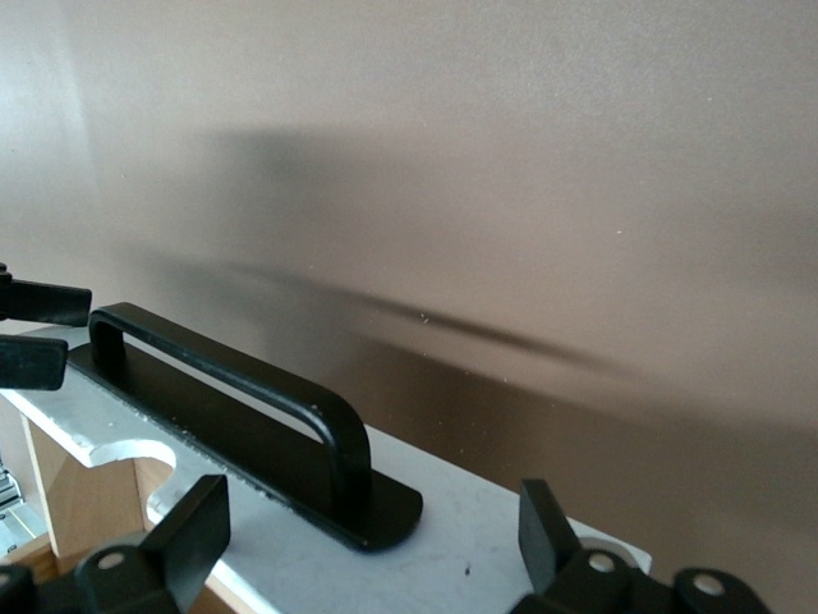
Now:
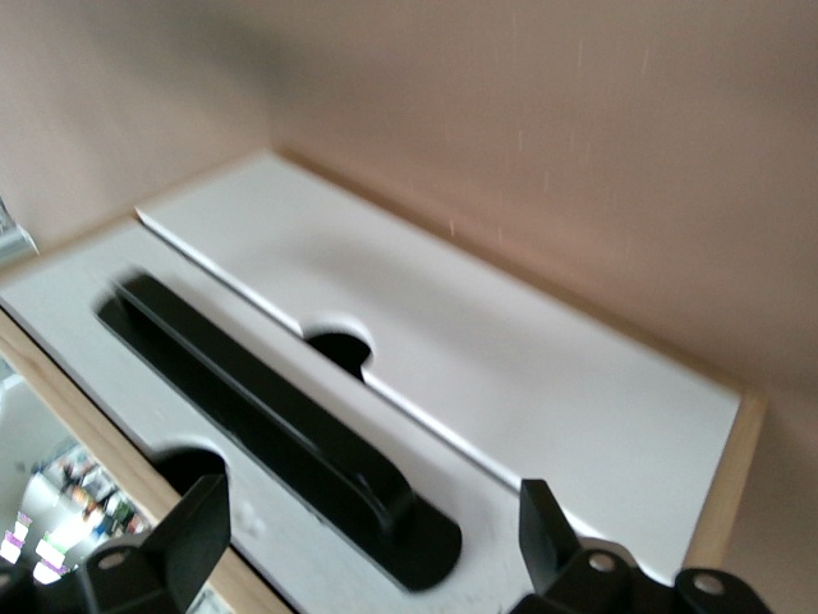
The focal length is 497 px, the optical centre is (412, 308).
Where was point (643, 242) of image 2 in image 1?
hidden
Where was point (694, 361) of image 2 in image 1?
hidden
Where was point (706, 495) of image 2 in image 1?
out of view
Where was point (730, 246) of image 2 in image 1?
[593, 496]
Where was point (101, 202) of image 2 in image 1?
hidden
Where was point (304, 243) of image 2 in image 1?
hidden
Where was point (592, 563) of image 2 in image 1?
on the gripper
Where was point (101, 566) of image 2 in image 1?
on the gripper
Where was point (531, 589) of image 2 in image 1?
on the gripper
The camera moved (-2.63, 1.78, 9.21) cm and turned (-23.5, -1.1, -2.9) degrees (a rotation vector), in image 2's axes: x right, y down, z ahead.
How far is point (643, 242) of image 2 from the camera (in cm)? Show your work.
Match in image 1: hidden, so can't triangulate
Depth ≈ 22.3 cm
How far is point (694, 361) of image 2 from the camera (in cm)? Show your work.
Match in image 1: hidden, so can't triangulate
Depth ≈ 23.4 cm
